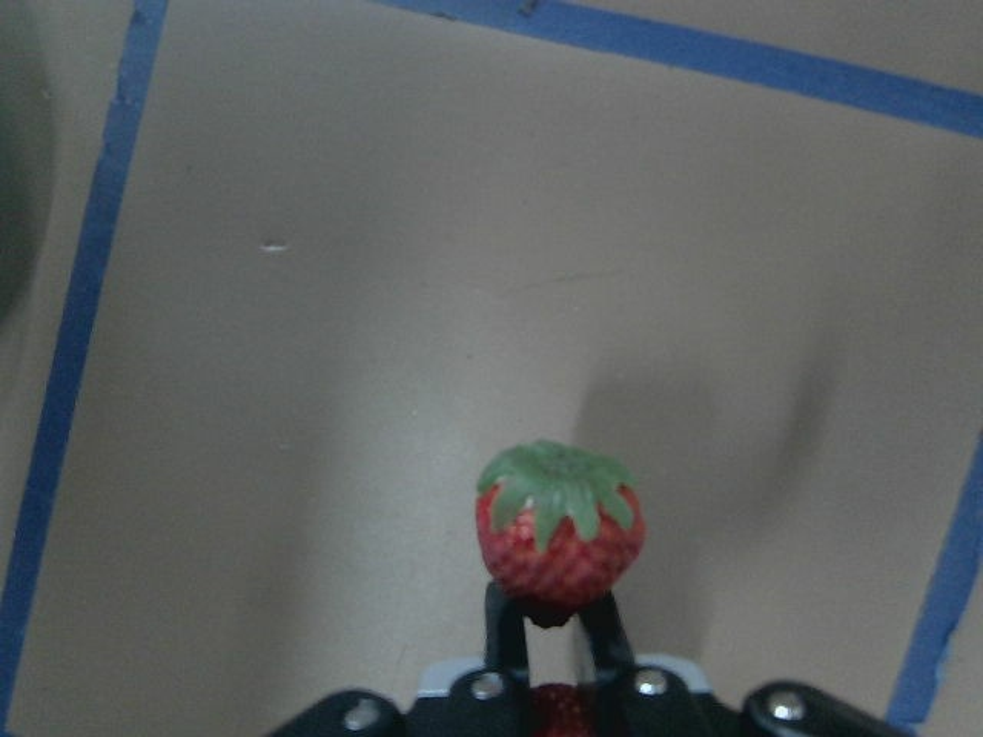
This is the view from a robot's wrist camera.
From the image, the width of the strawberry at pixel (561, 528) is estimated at 33 millimetres.
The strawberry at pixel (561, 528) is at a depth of 130 millimetres.
